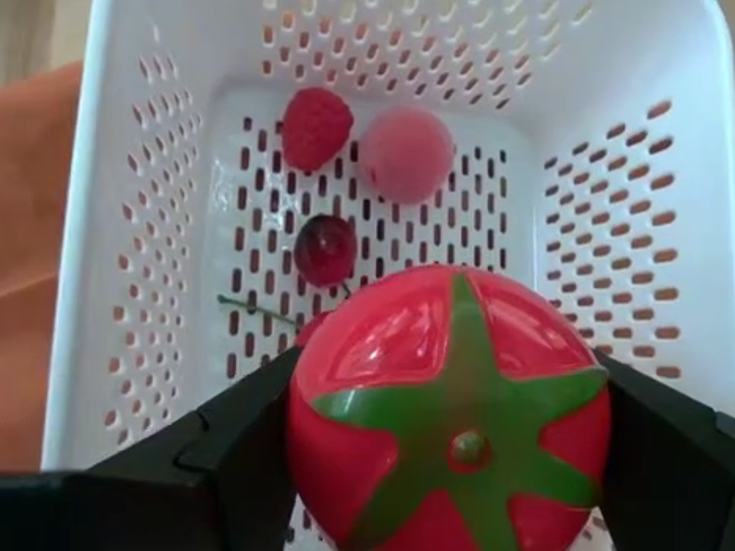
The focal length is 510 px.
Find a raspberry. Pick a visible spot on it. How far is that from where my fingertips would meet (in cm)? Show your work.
Where the fingertips would meet: pixel (448, 374), depth ≈ 11.0 cm
Raspberry: pixel (315, 126), depth ≈ 17.3 cm
Forward = object depth - fingertip depth = 17.3 - 11.0 = 6.3 cm
Right of the fingertips ≈ -3.9 cm
Down from the fingertips ≈ -7.3 cm
Straight-line distance = √(forward² + right² + down²) = √(6.3² + (-3.9)² + (-7.3)²) = 10.4 cm
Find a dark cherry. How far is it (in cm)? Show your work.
Location: (326, 247)
Edge pixels: (325, 216), (325, 287)
Apparent size = 287 - 216 = 71 px
Real size ≈ 2.4 cm
Depth = focal length × real size / apparent size = 510 × 2.4 / 71 = 17.2 cm
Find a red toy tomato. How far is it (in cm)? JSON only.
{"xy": [449, 414], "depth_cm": 7.4}
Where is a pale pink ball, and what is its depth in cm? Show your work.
Location: (406, 151)
Edge pixels: (373, 187), (440, 120)
Apparent size = √((440 - 373)² + (187 - 120)²) = 95 px
Real size ≈ 3.2 cm
Depth = focal length × real size / apparent size = 510 × 3.2 / 95 = 17.2 cm
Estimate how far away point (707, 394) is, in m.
0.13
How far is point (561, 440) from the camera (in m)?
0.08
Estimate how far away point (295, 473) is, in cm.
8.2
